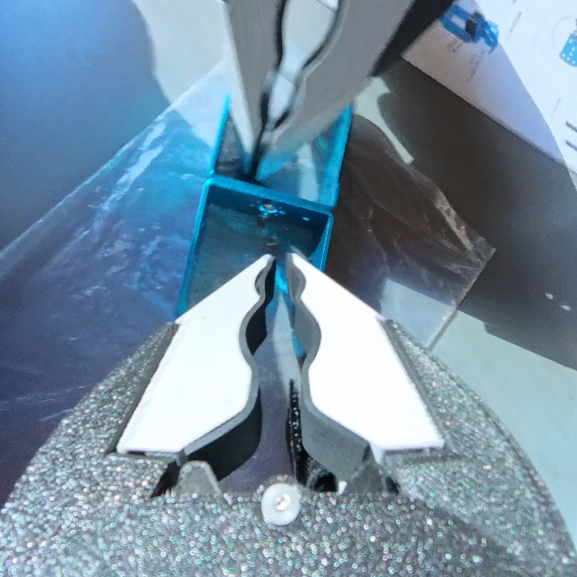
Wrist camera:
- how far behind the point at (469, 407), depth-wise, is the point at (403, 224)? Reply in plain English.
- Around 4.4 inches deeper.
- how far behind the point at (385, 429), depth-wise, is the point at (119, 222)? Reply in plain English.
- Around 3.3 inches deeper.
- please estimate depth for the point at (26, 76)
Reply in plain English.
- Depth: 5.8 inches.
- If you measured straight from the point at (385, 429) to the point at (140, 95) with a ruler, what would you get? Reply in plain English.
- My estimate is 6.9 inches.
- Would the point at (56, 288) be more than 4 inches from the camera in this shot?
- Yep.
